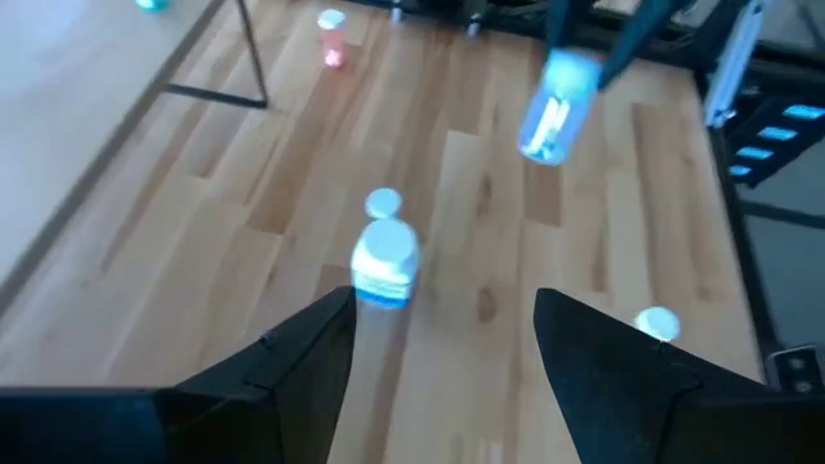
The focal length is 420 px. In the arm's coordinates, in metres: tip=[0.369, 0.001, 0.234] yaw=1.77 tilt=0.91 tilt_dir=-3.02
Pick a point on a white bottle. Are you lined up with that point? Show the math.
White bottle: pixel (384, 262)
Spot straight below the gripper: (402, 431)
Gap right in the picture: about -0.019 m
Gap up in the picture: about 0.100 m
Picture right, in the arm's axes = (cos(yaw), sin(yaw)) = (cos(1.77), sin(1.77)) = (-0.198, 0.980)
Picture up, in the arm's axes = (-sin(yaw), cos(yaw)) = (-0.980, -0.198)
Move = gap right * picture right + gap up * picture up = -0.019 * (-0.198, 0.980) + 0.100 * (-0.980, -0.198) = (-0.094, -0.038) m
Goal = tip + move = (0.369, 0.001) + (-0.094, -0.038) = (0.275, -0.037) m
Length of the move = sqrt((-0.094)^2 + (-0.038)^2) = 0.101 m
Lined up (within 0.02 m)? 0.101 >= 0.02, so no
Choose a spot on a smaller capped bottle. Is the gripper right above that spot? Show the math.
Smaller capped bottle: pixel (382, 204)
Spot straight below the gripper: (402, 431)
Gap right in the picture: about -0.022 m
Gap up in the picture: about 0.163 m
Picture right, in the arm's axes = (cos(yaw), sin(yaw)) = (cos(1.77), sin(1.77)) = (-0.198, 0.980)
Picture up, in the arm's axes = (-sin(yaw), cos(yaw)) = (-0.980, -0.198)
Move = gap right * picture right + gap up * picture up = -0.022 * (-0.198, 0.980) + 0.163 * (-0.980, -0.198) = (-0.155, -0.054) m
Goal = tip + move = (0.369, 0.001) + (-0.155, -0.054) = (0.214, -0.053) m
Length of the move = sqrt((-0.155)^2 + (-0.054)^2) = 0.164 m
Lined up (within 0.02 m)? 0.164 >= 0.02, so no
